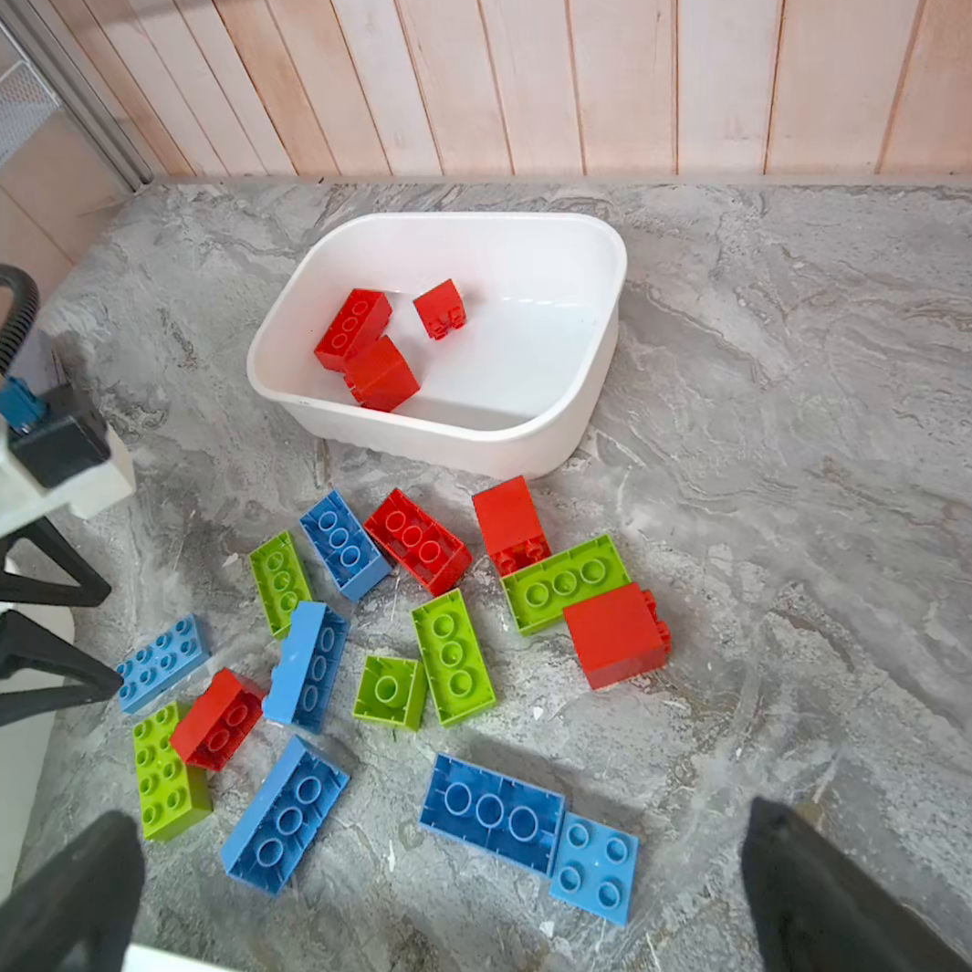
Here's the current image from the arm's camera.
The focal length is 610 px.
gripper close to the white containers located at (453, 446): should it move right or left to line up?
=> right
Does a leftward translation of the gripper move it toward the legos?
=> No
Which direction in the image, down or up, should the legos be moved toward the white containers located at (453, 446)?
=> up
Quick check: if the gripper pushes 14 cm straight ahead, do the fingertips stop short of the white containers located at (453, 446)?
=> Yes
